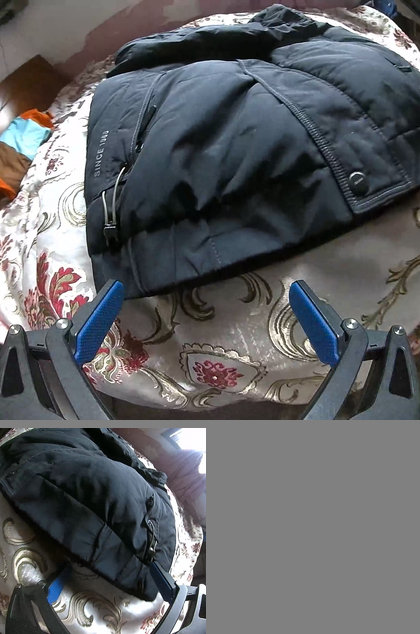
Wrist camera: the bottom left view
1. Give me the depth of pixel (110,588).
~5 inches
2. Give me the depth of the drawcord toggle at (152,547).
~5 inches
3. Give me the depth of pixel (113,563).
~4 inches
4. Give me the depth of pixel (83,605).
~4 inches
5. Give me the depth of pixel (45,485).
~3 inches
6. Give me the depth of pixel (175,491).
~33 inches
